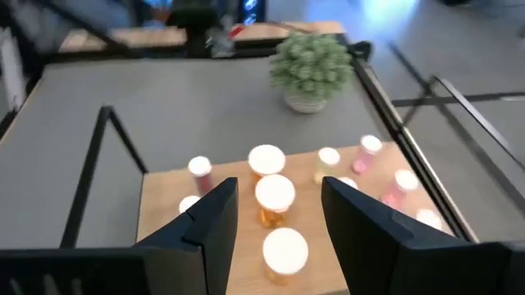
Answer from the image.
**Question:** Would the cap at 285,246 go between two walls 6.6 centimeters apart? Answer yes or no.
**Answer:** yes

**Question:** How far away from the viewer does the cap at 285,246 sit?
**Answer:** approximately 0.27 meters

